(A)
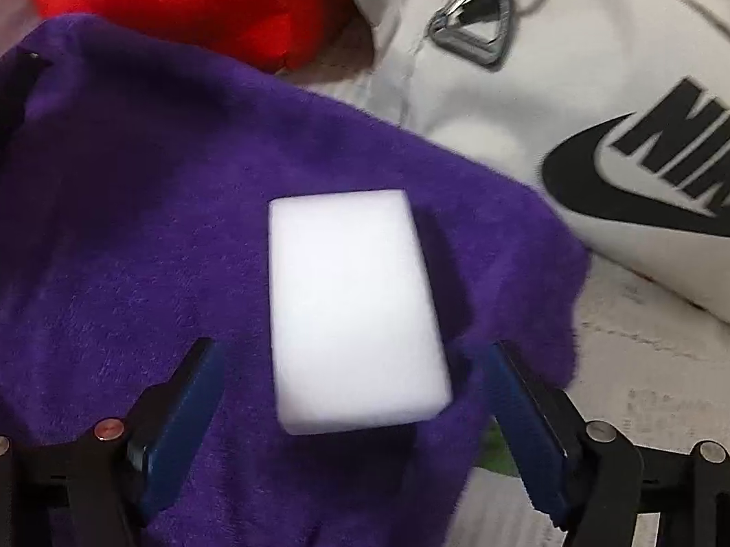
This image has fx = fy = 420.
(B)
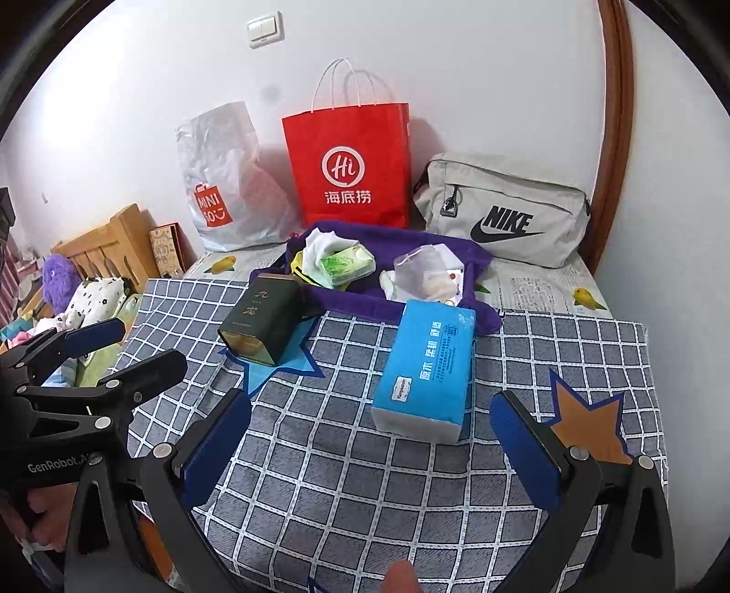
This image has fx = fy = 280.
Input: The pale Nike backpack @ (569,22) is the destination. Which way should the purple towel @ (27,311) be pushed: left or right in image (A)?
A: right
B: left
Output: A
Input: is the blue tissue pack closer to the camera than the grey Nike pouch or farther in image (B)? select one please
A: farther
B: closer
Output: B
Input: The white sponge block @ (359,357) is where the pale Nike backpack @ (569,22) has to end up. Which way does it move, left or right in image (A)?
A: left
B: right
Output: A
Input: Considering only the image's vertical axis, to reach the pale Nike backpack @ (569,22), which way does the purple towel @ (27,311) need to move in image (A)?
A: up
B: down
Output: A
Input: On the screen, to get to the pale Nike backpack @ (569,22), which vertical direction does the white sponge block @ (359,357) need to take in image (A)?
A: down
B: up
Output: B
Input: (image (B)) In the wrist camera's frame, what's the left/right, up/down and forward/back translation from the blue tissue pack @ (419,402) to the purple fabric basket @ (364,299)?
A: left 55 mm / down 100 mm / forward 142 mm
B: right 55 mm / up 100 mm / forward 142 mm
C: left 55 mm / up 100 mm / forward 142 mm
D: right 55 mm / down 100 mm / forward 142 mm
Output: C
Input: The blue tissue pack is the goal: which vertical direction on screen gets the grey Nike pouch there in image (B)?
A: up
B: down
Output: B
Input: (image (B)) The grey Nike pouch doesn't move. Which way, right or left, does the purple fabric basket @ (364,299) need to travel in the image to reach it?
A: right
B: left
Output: A
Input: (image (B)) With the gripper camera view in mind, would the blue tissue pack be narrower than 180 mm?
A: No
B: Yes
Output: B
